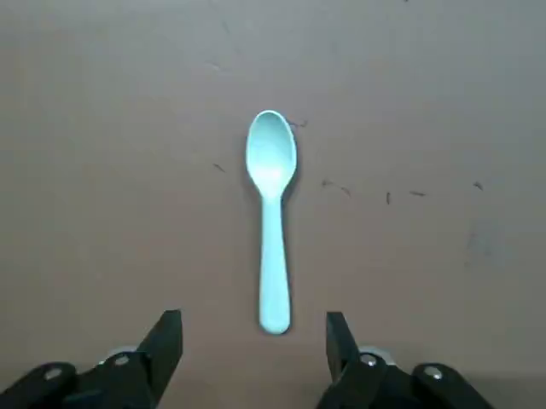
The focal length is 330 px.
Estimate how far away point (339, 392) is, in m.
0.08
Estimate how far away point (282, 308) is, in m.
0.24
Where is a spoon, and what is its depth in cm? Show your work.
Position in the image: (271, 158)
Endpoints: (271, 111), (271, 333)
Apparent size = 333 - 111 = 222 px
Physical size ≈ 15.7 cm
Distance = focal length · physical size / apparent size = 330 · 15.7 / 222 = 23.3 cm
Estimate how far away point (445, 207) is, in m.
0.21
